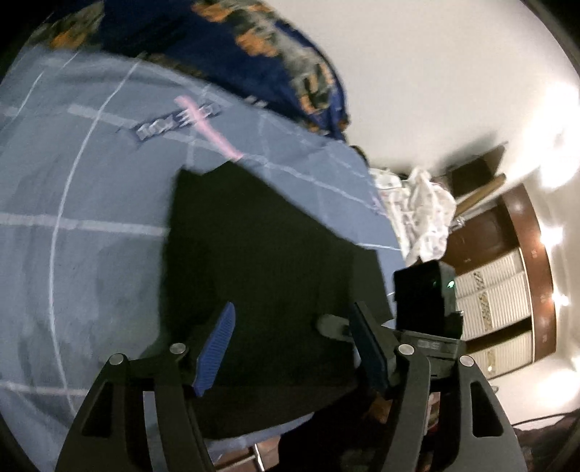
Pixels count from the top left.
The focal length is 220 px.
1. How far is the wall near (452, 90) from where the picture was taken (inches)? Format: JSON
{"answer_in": 21.5}
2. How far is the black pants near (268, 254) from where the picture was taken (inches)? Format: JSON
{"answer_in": 9.9}
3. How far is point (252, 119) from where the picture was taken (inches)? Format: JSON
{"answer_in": 12.6}
